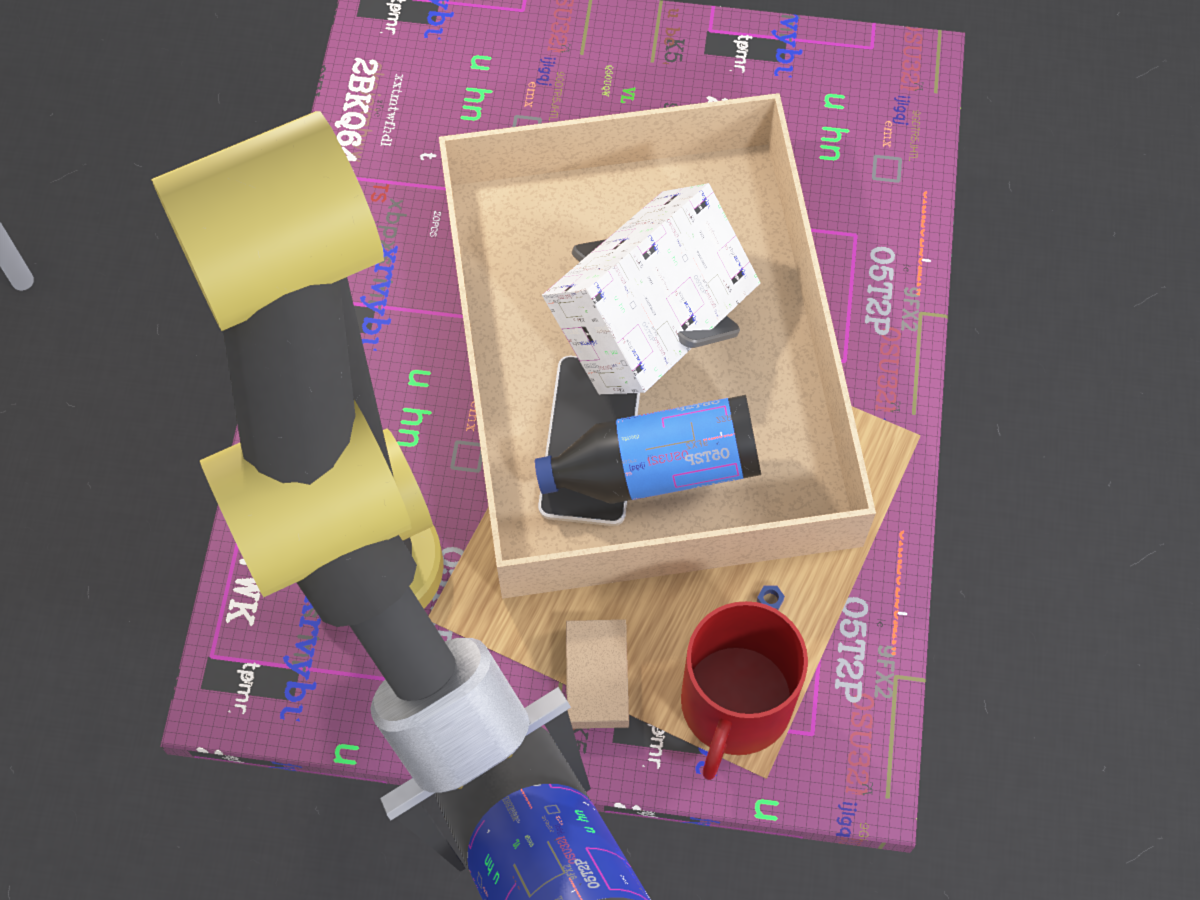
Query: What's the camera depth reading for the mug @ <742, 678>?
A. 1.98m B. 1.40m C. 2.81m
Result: B
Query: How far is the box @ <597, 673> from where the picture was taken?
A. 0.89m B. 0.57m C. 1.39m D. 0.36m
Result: C
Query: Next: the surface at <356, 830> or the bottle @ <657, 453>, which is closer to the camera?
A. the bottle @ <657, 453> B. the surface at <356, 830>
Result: A
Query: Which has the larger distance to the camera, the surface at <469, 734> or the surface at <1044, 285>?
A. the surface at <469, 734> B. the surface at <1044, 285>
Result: B
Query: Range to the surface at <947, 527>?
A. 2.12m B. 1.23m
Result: A
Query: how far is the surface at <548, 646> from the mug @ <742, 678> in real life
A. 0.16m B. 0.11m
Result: A
